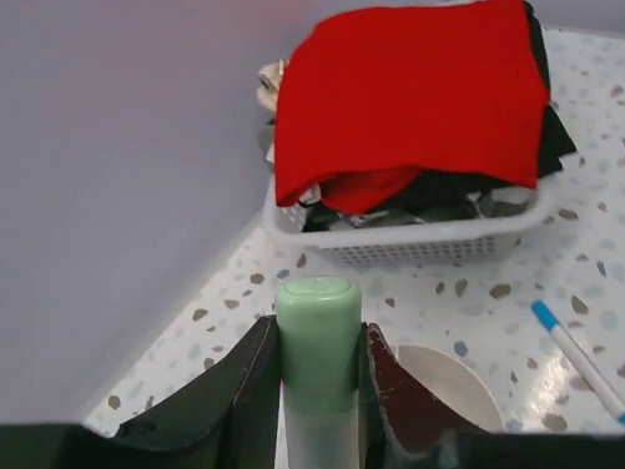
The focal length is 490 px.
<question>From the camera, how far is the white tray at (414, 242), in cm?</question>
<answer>Roughly 40.8 cm.</answer>
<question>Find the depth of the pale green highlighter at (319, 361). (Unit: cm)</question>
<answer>13.3 cm or so.</answer>
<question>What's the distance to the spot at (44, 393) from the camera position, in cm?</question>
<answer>That's 52.3 cm.</answer>
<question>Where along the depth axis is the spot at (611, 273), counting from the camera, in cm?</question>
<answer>Estimated at 43.1 cm.</answer>
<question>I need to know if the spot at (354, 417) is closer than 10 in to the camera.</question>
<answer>yes</answer>
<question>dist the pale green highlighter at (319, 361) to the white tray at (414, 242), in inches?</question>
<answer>That's roughly 11.4 in.</answer>
